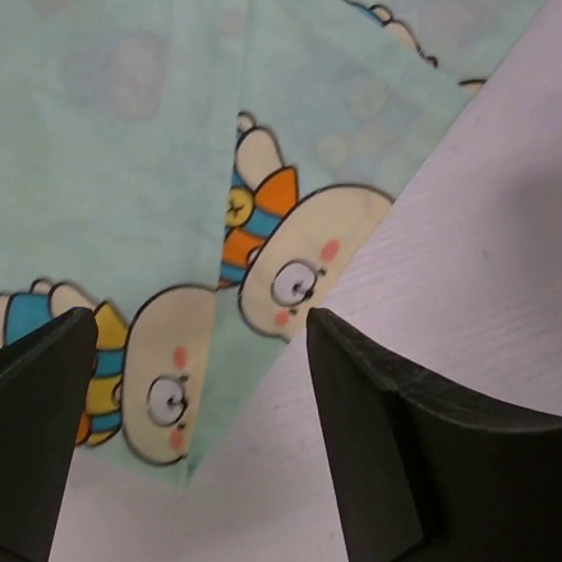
**Question:** Need the left-right offset of the cloth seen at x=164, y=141 wrt the fingertips. Give it in centimetres.
**Answer:** left by 1.4

**Question:** Depth to the cloth, please. Give it in centimetres. Digits only.
**Answer:** 18.8

